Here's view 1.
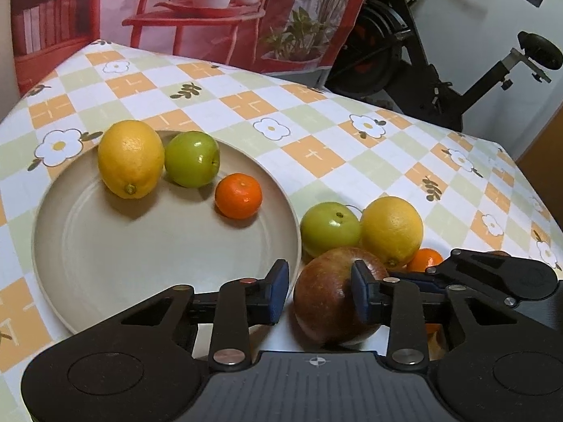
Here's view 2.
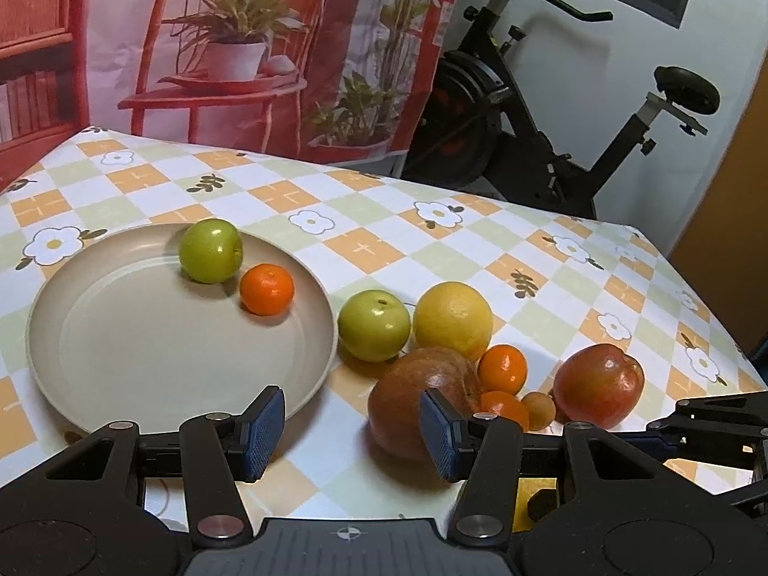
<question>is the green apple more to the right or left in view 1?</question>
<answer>Left</answer>
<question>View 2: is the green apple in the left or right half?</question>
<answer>Left</answer>
